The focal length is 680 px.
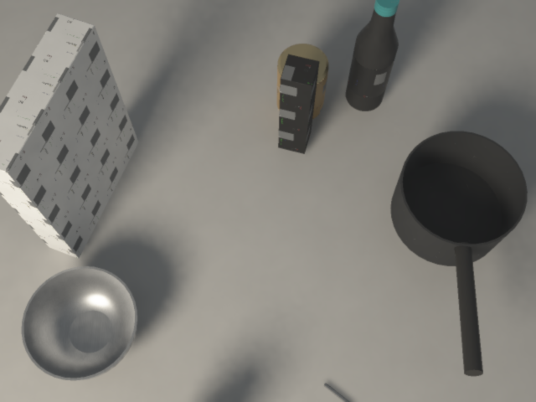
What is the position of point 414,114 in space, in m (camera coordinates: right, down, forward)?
(0.229, -0.136, 1.062)

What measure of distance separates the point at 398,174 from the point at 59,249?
1.670ft

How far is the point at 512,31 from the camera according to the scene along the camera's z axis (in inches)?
44.23

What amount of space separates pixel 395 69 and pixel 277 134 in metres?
0.226

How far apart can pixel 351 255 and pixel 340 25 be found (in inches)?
15.86

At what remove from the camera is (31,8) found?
3.746 ft

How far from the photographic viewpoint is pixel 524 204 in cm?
90.0

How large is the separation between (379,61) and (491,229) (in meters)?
0.293

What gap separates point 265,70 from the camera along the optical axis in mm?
1094

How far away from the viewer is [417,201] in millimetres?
1001

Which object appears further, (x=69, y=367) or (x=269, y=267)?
(x=269, y=267)

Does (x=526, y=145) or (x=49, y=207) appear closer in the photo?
(x=49, y=207)

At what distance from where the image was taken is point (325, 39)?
1117 mm

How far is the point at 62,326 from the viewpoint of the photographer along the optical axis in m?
0.926

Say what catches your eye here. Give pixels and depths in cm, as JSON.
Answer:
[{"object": "bowl", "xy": [79, 323], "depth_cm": 93.0}, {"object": "bottle", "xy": [373, 58], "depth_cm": 93.5}]

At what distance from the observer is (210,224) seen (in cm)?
99.1

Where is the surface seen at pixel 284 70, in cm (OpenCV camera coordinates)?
(2.1, -16.7, 86.8)

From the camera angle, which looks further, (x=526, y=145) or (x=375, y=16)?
(x=526, y=145)
